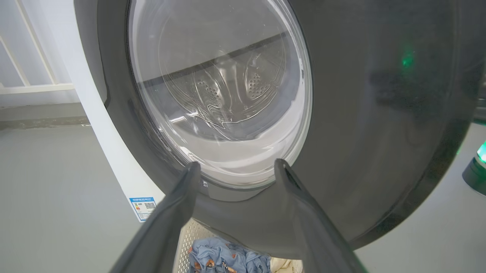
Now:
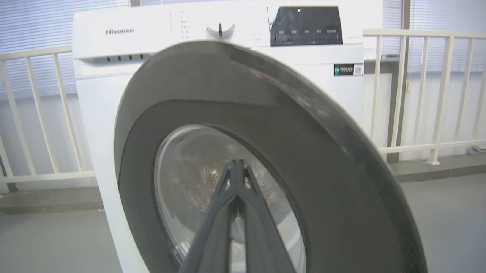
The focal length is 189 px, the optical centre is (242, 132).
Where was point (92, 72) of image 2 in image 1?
out of view
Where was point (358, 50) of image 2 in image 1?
out of view
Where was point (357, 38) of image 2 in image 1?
out of view
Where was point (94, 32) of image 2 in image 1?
out of view
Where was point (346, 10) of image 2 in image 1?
out of view
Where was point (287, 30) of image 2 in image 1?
out of view
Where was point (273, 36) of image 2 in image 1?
out of view
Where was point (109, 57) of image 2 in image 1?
out of view
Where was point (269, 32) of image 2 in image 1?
out of view
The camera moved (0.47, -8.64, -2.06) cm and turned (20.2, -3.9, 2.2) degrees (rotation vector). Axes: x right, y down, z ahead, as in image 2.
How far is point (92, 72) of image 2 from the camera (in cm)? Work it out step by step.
Same point in image 1: out of view, so can't triangulate
Depth ≈ 36.2 cm
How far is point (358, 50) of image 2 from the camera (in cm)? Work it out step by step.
Same point in image 1: out of view, so can't triangulate
Depth ≈ 39.3 cm
